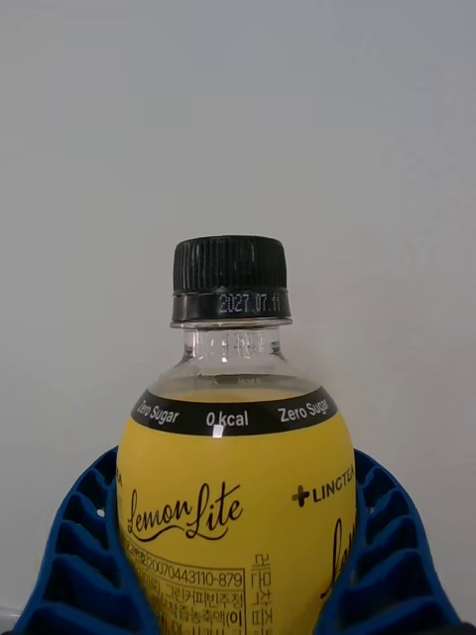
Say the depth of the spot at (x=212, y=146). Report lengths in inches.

It's 8 in away.

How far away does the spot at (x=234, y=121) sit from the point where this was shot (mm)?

Maybe 201 mm.

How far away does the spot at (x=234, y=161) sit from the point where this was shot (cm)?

Around 20 cm.

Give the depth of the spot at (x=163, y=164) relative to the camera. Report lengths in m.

Maybe 0.21 m.

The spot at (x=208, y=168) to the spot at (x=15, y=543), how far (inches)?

Estimated: 11 in.

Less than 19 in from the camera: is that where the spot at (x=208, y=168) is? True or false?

True.

